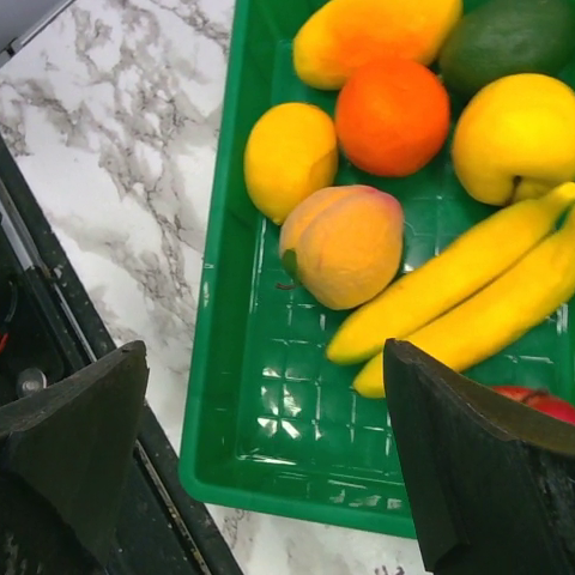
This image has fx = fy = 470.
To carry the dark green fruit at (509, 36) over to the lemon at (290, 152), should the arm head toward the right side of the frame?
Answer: no
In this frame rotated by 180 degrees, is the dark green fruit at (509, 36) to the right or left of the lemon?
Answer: left
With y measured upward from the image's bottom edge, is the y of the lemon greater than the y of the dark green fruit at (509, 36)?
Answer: no
